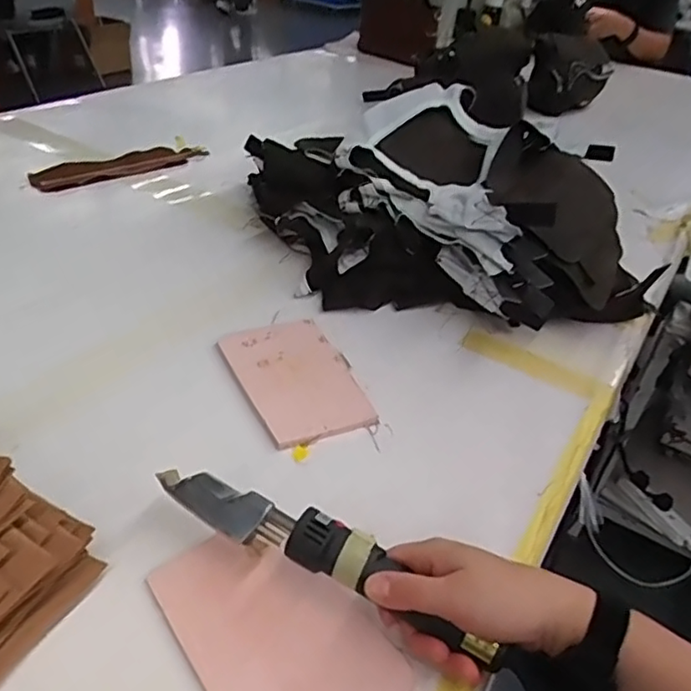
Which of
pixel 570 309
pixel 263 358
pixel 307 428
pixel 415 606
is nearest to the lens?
pixel 415 606

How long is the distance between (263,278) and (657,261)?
609 millimetres

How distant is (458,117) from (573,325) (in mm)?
366

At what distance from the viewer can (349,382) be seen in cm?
64.0

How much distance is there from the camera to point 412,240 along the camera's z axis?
731mm

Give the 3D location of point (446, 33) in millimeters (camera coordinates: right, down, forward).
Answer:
(352, -1088, 2154)

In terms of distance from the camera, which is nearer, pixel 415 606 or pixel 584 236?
pixel 415 606

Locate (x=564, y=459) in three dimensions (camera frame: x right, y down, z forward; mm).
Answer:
(211, 110, 594)

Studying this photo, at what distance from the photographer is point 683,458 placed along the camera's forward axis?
1.435 m

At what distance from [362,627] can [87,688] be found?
0.181 metres

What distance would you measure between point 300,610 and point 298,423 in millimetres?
193

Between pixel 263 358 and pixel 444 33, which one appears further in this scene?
pixel 444 33

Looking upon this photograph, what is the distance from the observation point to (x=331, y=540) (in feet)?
1.390

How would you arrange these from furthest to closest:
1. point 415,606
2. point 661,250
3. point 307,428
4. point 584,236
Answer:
point 661,250 > point 584,236 > point 307,428 > point 415,606

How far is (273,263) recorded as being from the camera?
2.721 ft

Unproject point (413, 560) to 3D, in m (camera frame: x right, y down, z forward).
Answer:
(0.047, 0.148, 0.423)

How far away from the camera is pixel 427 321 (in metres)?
0.747

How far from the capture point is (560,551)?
1.410m

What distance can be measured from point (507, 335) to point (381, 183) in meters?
0.237

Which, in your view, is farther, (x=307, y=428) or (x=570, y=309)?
(x=570, y=309)

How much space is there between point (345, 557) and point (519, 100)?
1.185 metres

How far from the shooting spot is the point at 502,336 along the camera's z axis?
2.446ft

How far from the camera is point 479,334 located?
74.6cm
